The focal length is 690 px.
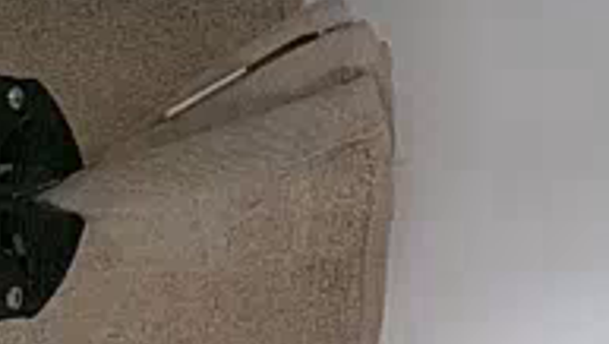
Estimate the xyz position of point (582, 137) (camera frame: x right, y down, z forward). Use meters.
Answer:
(0.125, -0.016, 0.307)

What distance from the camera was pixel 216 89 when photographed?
0.716 ft

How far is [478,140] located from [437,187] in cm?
2.7

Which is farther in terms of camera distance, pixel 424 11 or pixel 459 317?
pixel 459 317

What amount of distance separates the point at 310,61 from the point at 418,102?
0.09 m

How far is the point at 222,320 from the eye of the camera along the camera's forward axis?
0.857ft

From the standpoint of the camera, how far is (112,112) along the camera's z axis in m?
0.27

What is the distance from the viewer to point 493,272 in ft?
1.06

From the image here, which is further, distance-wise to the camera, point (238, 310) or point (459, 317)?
point (459, 317)

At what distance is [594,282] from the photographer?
0.33 metres

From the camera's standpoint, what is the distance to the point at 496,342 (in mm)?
336

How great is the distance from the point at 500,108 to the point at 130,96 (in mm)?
156

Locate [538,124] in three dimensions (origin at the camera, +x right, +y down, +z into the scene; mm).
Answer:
(104, -21, 303)

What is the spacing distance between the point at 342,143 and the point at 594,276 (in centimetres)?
18.3

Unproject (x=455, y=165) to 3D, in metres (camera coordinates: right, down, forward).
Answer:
(0.067, -0.003, 0.304)

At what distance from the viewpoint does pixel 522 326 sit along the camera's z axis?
0.34 meters

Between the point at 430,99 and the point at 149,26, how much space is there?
0.12m

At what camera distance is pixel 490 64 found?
29.2cm

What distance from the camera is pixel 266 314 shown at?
26.2cm

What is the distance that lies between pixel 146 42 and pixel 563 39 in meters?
0.17
